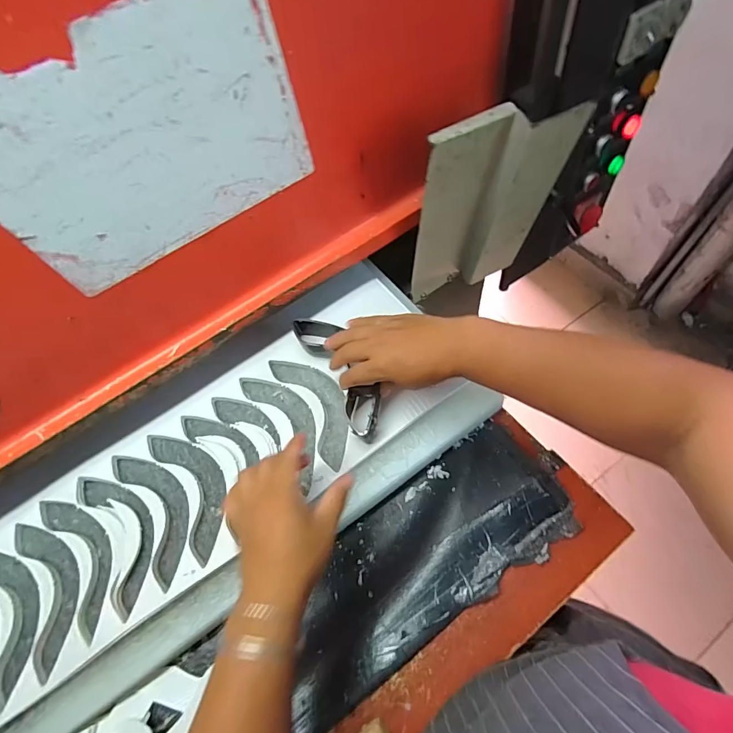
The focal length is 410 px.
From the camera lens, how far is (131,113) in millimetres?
312

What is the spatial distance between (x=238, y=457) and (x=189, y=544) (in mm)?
101

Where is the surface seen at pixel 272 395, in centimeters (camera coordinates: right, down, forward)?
(-11.7, 3.7, 53.0)

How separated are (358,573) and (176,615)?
0.185 metres

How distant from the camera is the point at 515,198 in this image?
0.500m

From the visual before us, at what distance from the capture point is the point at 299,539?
0.334 meters

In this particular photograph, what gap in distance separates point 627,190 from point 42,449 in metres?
1.713

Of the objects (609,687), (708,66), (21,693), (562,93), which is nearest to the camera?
(609,687)

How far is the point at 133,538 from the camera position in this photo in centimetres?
45.9

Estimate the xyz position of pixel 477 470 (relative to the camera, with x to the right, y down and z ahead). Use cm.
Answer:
(13.0, 12.1, 47.0)

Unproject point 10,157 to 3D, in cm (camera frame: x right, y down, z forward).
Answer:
(-24.0, -14.2, 29.2)

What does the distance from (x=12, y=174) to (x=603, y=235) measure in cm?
180.0

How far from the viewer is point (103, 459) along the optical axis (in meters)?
0.504

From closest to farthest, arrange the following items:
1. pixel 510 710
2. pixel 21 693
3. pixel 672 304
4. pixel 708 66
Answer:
1. pixel 510 710
2. pixel 21 693
3. pixel 708 66
4. pixel 672 304

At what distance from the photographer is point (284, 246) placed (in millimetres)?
534

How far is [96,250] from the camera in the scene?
36.5 centimetres

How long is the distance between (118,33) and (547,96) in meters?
0.439

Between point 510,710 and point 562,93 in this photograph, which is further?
point 562,93

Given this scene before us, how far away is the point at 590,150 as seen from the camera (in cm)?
58.0

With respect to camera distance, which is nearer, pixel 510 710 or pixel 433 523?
pixel 510 710

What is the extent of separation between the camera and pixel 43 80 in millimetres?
273

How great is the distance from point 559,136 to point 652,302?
1.547 metres
